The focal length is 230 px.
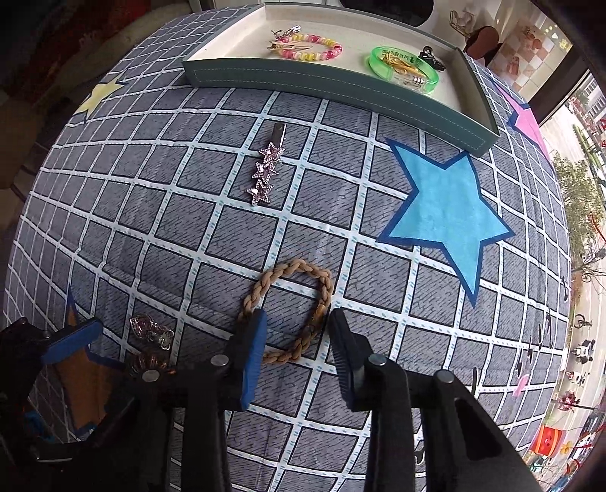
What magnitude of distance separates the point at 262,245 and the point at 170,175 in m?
0.09

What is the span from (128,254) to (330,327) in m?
0.15

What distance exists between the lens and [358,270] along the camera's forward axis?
137 millimetres

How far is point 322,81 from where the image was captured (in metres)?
0.16

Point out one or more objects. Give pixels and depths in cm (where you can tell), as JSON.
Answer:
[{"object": "star hair clip", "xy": [264, 174], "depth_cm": 14.9}, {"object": "small black clip", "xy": [430, 57]}, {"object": "braided tan hair tie", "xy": [287, 310]}, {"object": "green bangle", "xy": [403, 70]}, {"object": "teal tray", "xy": [341, 91], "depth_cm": 16.6}, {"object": "pink-and-yellow beaded bracelet", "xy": [322, 47]}]

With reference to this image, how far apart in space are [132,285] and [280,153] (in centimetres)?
14.0

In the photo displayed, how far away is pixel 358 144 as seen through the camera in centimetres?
15.7

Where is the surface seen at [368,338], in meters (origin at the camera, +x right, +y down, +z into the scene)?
(0.043, 0.048, 0.128)

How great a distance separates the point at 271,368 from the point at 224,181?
0.12 m

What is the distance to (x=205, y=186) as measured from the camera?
14.8 cm

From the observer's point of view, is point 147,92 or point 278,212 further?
point 147,92

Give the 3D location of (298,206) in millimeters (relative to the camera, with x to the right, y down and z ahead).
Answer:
(1, -33, 145)

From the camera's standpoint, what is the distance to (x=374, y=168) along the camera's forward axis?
0.15 m

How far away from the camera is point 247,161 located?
0.499 feet

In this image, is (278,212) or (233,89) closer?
(278,212)

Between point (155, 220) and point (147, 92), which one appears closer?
point (155, 220)

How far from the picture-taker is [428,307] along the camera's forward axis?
0.435 feet

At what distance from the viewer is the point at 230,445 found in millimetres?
113
